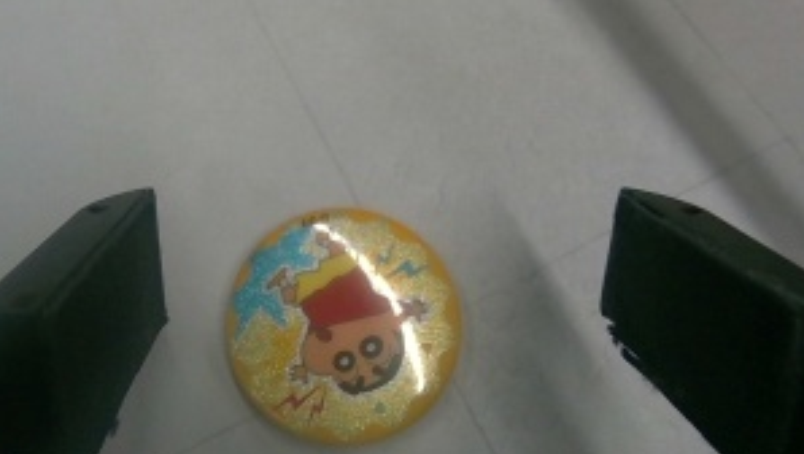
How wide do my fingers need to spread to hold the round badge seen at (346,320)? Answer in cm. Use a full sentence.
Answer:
A gripper closing on the round badge seen at (346,320) needs an opening of about 4.3 centimetres.
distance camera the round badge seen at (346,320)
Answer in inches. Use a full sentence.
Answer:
The z-distance from the camera to the round badge seen at (346,320) is 4.3 inches.
